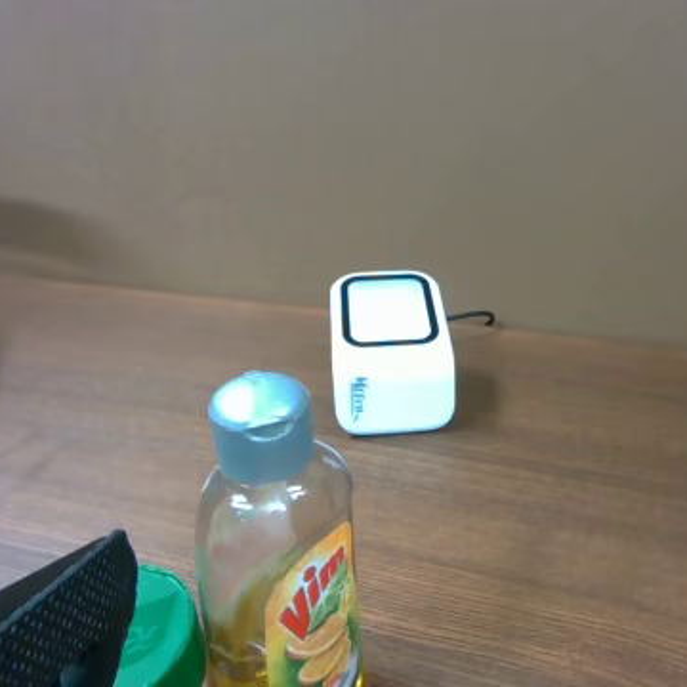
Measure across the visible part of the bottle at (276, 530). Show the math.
Physical span ≈ 5.1 cm
Edges: (197, 535), (349, 526)
Apparent span = sqrt((349 - 197)^2 + (535 - 526)^2) = 152 px
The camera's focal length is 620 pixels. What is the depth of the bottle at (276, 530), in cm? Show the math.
Depth = focal length * physical span / apparent span = 620 * 5.1 / 152 = 20.8 cm
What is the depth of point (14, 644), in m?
0.068
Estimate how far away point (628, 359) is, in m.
0.582
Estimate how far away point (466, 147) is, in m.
0.579
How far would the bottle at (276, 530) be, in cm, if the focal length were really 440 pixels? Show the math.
Depth = focal length * physical span / apparent span = 440 * 5.1 / 152 = 14.8 cm
